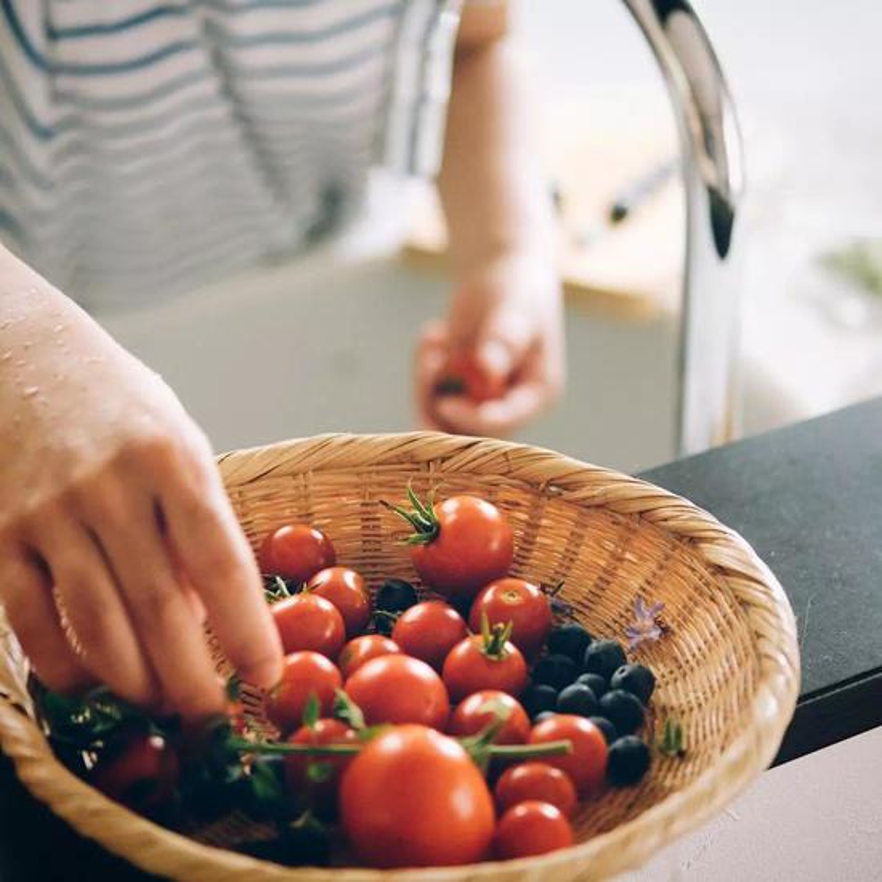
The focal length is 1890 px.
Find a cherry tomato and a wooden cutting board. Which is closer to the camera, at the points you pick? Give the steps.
Cherry tomato: pixel (416, 802), depth ≈ 53.9 cm
Wooden cutting board: pixel (587, 198), depth ≈ 135.6 cm
Comparison: 53.9 < 135.6
Closer to the camera: cherry tomato
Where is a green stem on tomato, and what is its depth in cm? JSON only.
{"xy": [356, 748], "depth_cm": 56.4}
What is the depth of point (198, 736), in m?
0.565
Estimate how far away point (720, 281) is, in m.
0.746
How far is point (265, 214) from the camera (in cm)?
122.5
